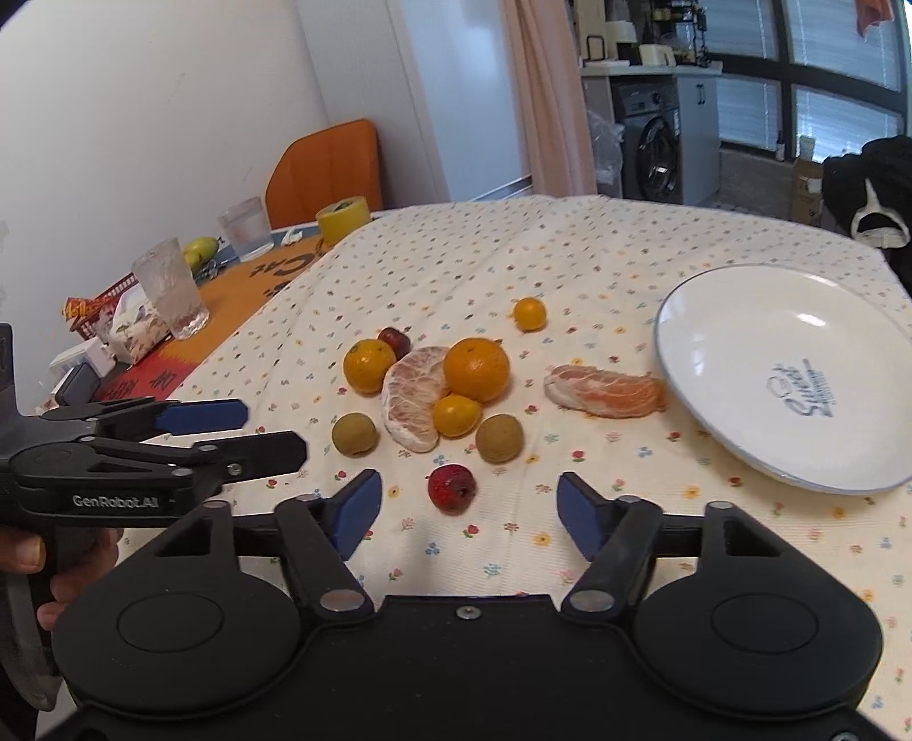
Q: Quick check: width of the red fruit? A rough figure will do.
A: The red fruit: about 1 in.
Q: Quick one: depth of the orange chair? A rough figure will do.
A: I'd estimate 44 in.
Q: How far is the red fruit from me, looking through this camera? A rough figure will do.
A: Close to 8 in.
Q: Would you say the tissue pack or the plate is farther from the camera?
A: The tissue pack, by depth.
